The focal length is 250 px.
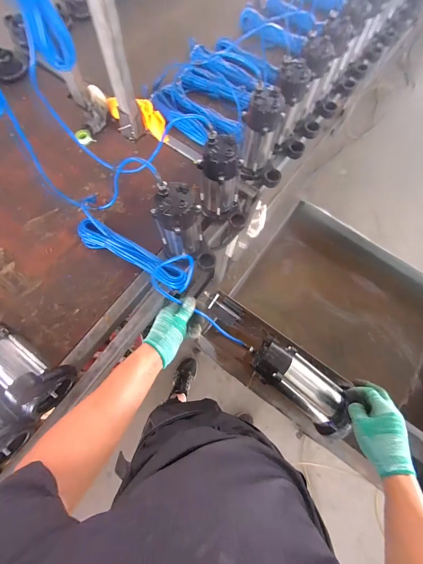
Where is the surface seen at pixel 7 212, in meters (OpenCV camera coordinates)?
(-0.617, -0.210, 0.747)

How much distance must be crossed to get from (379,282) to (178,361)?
40.59 inches

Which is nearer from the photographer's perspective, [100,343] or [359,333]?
[100,343]

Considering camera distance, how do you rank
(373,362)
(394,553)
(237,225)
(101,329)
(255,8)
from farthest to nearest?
(255,8)
(373,362)
(237,225)
(101,329)
(394,553)

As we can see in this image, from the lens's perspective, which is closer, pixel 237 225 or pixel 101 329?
pixel 101 329

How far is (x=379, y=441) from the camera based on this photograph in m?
0.404

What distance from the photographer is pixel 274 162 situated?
87.4 cm

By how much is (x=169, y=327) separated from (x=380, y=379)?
77.1cm

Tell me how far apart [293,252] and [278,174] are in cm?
28.7

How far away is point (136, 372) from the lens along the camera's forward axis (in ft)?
1.390

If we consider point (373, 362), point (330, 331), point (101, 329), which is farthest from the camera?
point (330, 331)

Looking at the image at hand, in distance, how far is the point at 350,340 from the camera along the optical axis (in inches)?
34.69

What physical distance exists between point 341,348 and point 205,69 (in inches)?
43.33

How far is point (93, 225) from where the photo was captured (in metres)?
0.716

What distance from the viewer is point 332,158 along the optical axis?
5.947 ft

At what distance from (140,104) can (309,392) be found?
0.994 m

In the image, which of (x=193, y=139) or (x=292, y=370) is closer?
(x=292, y=370)

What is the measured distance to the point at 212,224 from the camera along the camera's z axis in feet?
2.504

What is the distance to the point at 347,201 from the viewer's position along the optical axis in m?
1.855

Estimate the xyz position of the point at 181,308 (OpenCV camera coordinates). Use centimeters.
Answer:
(-6.1, 5.5, 50.2)

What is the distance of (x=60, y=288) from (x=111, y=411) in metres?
0.457

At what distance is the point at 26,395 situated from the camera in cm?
48.4

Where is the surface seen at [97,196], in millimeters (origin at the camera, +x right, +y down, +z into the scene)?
(-358, -267, 775)
